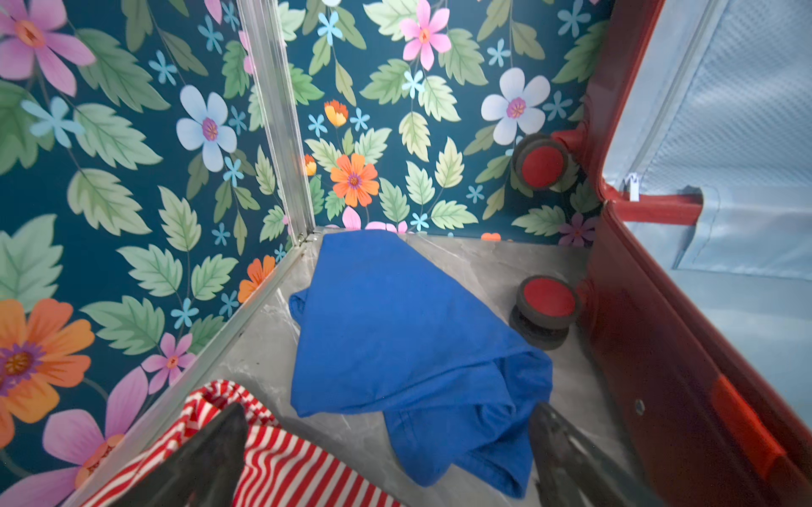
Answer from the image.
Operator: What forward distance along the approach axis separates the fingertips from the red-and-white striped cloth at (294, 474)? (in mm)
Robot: about 46 millimeters
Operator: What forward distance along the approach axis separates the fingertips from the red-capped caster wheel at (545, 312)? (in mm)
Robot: about 149 millimeters
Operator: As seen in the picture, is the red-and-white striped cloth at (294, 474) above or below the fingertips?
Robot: below
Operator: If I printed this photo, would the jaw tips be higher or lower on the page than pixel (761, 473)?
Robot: higher
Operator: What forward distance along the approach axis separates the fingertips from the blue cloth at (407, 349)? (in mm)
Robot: about 137 millimeters
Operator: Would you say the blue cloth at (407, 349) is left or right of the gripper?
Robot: right
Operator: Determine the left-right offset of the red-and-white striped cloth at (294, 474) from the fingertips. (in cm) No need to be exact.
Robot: left: 6 centimeters
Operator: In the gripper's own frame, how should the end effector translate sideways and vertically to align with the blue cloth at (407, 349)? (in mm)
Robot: right: 18 millimeters / down: 102 millimeters
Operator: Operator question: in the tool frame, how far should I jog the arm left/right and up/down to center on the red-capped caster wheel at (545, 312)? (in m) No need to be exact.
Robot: right: 0.15 meters / down: 0.07 meters
